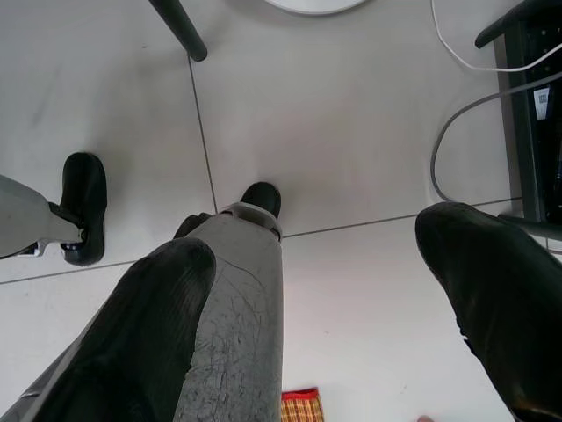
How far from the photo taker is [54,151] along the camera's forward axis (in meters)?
0.601

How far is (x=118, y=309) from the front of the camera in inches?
2.56

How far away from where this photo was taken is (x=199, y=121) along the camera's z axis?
0.606 meters

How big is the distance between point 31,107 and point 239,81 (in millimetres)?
356

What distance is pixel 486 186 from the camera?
1.990ft

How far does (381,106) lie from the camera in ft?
1.966

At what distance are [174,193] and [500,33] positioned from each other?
585 mm

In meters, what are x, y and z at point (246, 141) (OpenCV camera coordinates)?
(-0.061, -0.113, 0.606)

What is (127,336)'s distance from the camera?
0.061 metres

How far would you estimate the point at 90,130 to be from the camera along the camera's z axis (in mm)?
605

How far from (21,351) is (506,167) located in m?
0.916

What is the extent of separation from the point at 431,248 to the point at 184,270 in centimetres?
6.3

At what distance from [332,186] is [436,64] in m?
0.268

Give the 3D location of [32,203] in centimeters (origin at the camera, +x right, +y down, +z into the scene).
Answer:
(-29.6, -0.5, 42.0)

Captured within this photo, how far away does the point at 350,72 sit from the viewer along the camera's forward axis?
1.954 ft

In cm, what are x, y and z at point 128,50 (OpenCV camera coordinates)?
(-25.7, -26.3, 59.2)

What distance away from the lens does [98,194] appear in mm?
616

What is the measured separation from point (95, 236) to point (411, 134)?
57.5 centimetres
